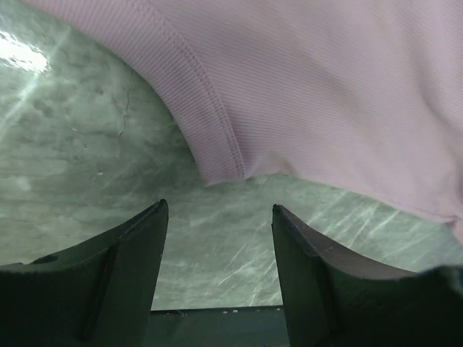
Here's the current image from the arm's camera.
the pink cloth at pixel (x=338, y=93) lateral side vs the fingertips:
right
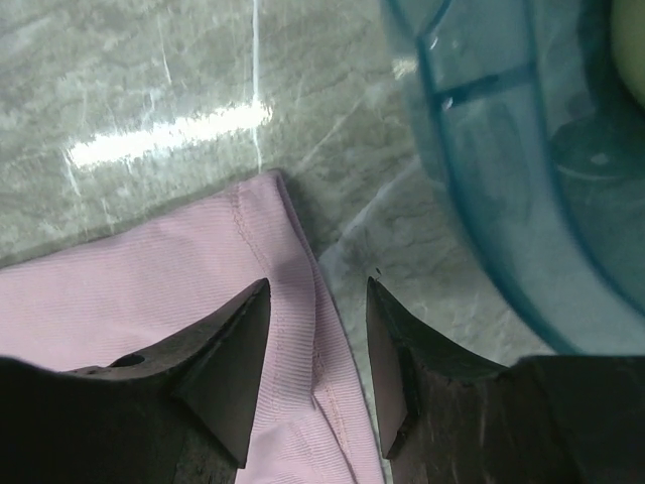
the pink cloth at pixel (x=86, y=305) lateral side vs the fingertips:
left
